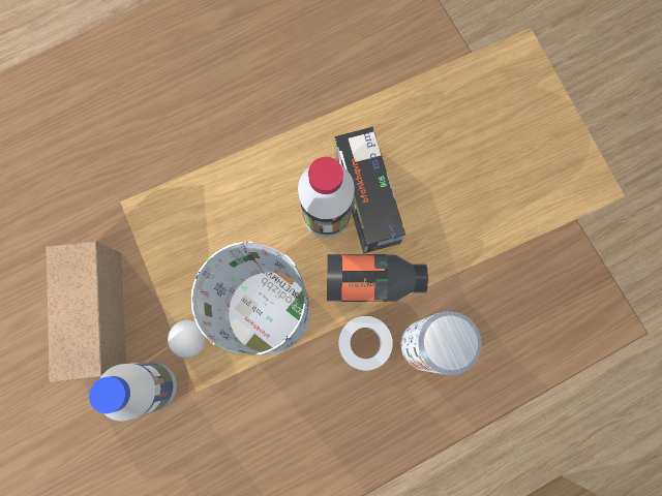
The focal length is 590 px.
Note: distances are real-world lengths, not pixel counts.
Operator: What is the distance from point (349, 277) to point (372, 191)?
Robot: 4 in
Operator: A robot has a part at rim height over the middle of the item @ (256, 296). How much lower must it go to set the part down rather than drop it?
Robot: 6 in
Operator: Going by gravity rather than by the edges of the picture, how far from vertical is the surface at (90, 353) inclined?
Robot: 90°
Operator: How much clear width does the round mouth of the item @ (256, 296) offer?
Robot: 3 in
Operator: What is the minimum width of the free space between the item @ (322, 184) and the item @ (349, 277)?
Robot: 1 in
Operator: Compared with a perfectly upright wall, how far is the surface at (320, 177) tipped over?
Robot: 90°
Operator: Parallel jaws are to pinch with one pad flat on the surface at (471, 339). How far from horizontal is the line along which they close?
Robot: 89°
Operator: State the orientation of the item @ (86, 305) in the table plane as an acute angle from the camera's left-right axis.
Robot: 84°
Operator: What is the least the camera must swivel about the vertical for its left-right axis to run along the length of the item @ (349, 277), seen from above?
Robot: 0°
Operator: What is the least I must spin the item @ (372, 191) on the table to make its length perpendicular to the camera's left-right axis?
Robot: 16°
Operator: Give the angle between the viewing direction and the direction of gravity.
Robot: 10°
